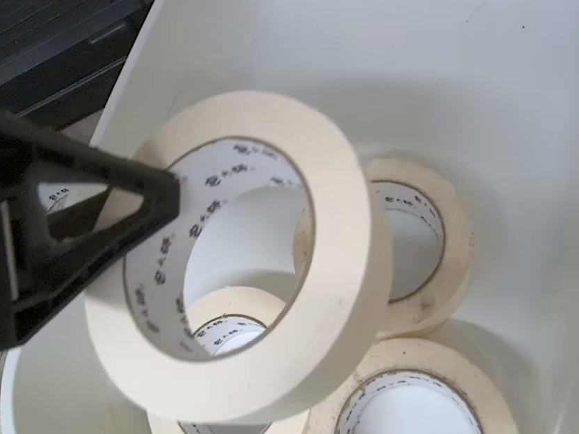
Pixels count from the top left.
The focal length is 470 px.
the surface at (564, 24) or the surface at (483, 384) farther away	The surface at (564, 24).
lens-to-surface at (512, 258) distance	30.0 cm.
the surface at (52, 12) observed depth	44.2 cm.
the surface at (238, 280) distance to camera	35.9 cm.
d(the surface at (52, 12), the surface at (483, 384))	44.0 cm.
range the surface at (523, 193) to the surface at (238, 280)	21.0 cm.
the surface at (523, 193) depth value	31.6 cm.
